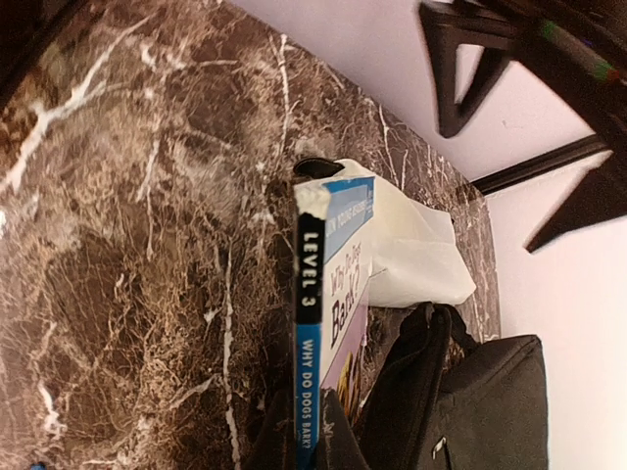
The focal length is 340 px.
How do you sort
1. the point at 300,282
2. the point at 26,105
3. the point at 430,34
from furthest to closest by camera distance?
the point at 26,105
the point at 430,34
the point at 300,282

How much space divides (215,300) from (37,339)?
0.115 metres

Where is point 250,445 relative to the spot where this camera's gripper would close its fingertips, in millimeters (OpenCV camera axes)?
(-37, 89, 101)

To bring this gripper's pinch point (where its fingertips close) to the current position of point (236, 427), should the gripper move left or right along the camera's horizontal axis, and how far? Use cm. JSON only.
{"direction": "left", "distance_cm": 4.5}

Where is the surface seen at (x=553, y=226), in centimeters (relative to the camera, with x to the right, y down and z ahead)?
(9.4, -0.3, 10.3)

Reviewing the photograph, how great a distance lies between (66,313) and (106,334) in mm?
26

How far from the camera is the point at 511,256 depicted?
0.570m

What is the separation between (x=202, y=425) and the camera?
179mm

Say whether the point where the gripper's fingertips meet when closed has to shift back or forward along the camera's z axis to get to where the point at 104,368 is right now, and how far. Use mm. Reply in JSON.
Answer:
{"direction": "forward", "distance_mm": 60}

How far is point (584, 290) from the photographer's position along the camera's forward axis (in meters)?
0.438

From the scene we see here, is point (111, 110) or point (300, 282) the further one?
point (111, 110)

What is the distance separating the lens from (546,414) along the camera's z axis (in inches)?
14.25

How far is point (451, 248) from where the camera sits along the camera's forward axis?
30.5cm

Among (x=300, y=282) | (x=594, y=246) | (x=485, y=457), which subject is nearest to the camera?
(x=300, y=282)

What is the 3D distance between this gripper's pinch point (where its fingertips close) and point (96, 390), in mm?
131

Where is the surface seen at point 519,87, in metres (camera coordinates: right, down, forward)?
(0.338, -0.232, 0.417)

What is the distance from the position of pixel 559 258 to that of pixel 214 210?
59.7 centimetres

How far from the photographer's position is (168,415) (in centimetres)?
16.8

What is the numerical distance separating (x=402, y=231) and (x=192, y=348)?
0.188 meters

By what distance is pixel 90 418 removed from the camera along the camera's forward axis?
0.139 metres

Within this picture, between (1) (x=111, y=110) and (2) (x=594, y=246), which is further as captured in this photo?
(2) (x=594, y=246)

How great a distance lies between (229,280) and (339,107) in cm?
23.9

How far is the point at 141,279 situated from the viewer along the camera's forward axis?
7.19 inches

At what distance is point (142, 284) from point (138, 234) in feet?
0.100

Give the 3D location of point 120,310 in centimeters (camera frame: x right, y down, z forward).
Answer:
(-10.6, 4.3, 16.9)

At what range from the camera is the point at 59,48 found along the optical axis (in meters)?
0.171

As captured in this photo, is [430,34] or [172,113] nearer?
[430,34]
